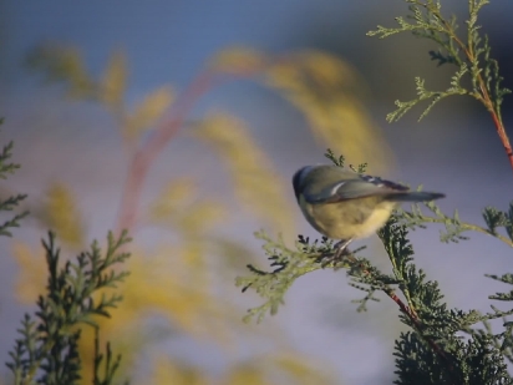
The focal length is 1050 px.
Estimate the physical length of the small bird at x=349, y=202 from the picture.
approx. 4.3 in
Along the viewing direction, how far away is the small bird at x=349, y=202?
approx. 30.8 in
